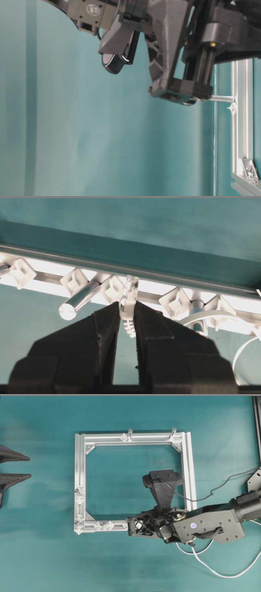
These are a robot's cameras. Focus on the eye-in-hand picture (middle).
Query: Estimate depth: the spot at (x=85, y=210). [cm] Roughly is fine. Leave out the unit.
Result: 23
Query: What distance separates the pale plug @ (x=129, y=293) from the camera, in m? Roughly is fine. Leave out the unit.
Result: 0.15
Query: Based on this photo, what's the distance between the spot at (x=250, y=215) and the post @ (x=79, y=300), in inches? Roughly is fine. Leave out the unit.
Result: 6
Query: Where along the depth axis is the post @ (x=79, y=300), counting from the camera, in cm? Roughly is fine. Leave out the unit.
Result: 18
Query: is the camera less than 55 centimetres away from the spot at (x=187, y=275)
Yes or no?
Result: Yes.
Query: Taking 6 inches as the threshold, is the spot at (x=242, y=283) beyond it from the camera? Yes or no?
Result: Yes.
